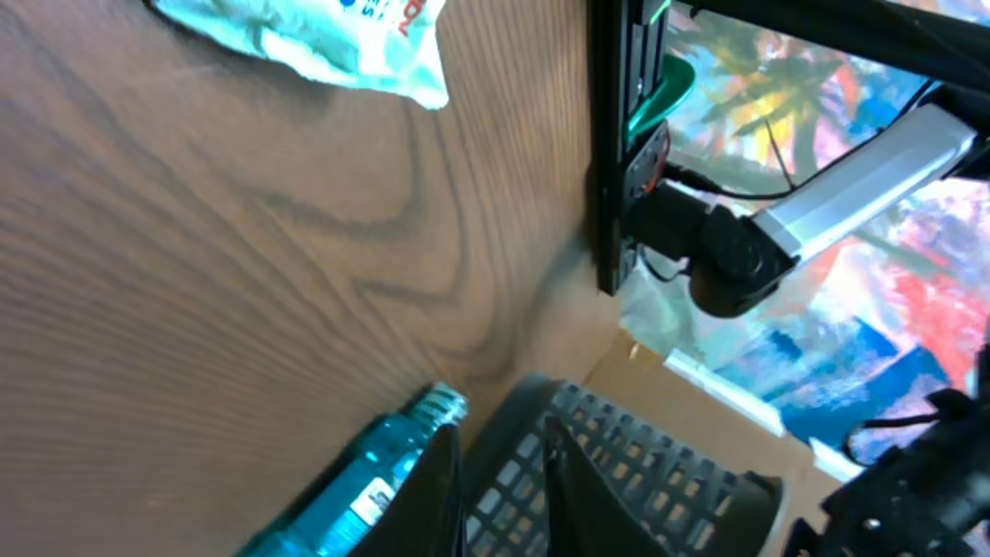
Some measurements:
**Question:** L/R offset to the teal wipes packet at pixel (356, 44) from the tips (cm)? Don't use digits.
**Answer:** four centimetres to the left

**Question:** Where is the bottle at pixel (334, 520) left-right relative to the gripper fingers, and how far (cm)? Don't use digits.
**Answer:** ten centimetres to the left

**Question:** Looking at the wrist feed, should the fingers be moved up or down to point at the teal wipes packet at pixel (356, 44)?
**Answer:** up

**Question:** Still short of the bottle at pixel (334, 520) after the jaws advance 7.7 centimetres straight ahead?
**Answer:** yes

**Question:** What forward advance puts the fingertips level with the teal wipes packet at pixel (356, 44) (cm)? Don't use digits.
**Answer:** eight centimetres

